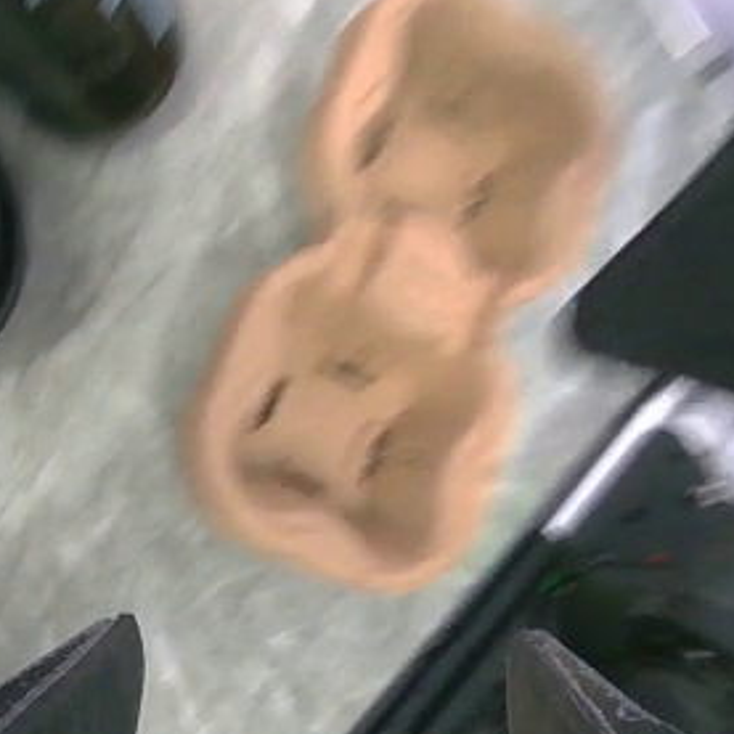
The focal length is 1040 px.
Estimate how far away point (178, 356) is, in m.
0.39
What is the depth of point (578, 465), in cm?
46.6
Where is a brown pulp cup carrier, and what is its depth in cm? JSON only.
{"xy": [351, 419], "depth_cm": 38.9}
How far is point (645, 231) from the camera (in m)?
0.21
